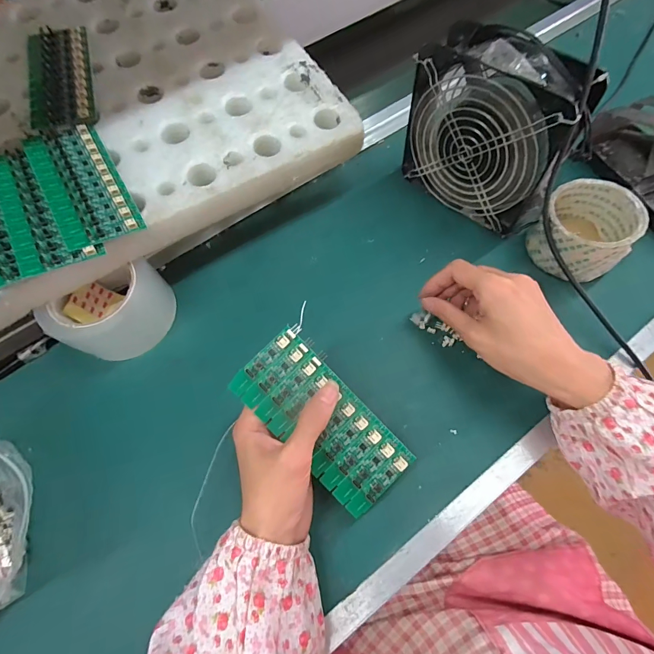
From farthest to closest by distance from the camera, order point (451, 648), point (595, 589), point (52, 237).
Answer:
point (595, 589)
point (451, 648)
point (52, 237)

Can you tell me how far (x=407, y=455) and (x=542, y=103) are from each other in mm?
295

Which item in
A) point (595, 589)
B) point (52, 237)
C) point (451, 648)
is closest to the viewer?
point (52, 237)

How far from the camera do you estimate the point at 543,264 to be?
36.5cm

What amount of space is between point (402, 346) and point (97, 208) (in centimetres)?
30.2

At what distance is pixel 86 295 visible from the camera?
1.175 feet

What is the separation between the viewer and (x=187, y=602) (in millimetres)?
239

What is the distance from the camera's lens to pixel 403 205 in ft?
1.39

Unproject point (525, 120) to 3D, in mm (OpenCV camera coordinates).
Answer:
(164, -171, 292)

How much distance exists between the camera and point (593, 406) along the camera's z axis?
24.3 centimetres

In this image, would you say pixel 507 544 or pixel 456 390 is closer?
pixel 456 390

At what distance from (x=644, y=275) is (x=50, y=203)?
57.0 centimetres

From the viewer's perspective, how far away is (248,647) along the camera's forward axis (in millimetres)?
196

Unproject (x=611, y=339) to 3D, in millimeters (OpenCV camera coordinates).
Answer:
(265, 11, 329)

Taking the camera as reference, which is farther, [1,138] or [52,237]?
[1,138]

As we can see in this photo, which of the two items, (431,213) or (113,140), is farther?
(431,213)

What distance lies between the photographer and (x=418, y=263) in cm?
38.6

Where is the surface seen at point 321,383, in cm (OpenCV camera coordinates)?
(-0.4, 4.1, 25.9)

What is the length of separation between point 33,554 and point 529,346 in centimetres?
42.3

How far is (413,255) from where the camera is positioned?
1.281 ft

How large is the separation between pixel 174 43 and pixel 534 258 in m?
0.46

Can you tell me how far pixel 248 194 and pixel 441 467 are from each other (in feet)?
0.98

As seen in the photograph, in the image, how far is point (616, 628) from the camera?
13.30 inches
